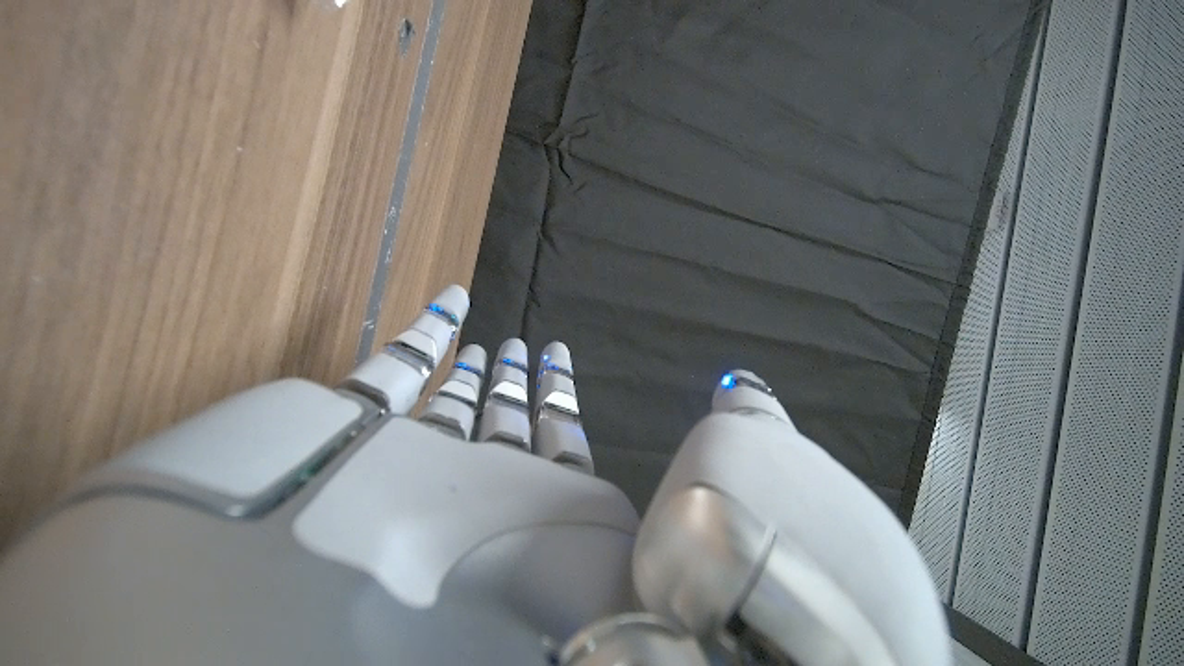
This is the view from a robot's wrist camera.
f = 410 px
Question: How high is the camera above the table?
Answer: Roughly 10.4cm

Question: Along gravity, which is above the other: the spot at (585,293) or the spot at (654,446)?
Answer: The spot at (654,446)

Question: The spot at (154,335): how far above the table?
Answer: Roughly 0.0cm

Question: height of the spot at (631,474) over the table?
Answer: Roughly 28.1cm

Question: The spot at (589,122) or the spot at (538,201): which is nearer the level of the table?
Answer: The spot at (538,201)

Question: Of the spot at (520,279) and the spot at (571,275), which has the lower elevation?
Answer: The spot at (520,279)

